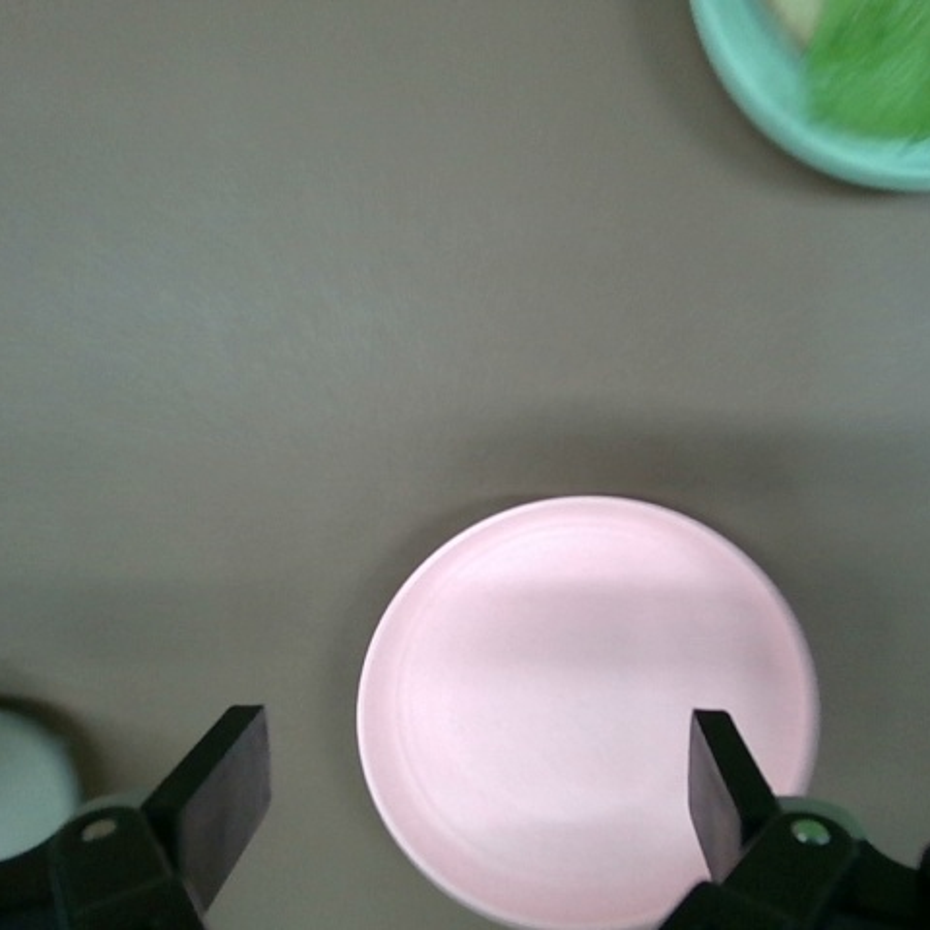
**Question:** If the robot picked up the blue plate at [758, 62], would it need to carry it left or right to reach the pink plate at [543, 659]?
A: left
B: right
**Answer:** A

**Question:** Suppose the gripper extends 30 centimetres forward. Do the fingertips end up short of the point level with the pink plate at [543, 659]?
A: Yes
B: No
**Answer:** B

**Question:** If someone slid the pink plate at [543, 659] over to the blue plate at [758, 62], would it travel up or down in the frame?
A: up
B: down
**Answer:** A

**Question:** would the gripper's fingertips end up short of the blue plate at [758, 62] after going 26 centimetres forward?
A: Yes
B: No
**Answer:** B

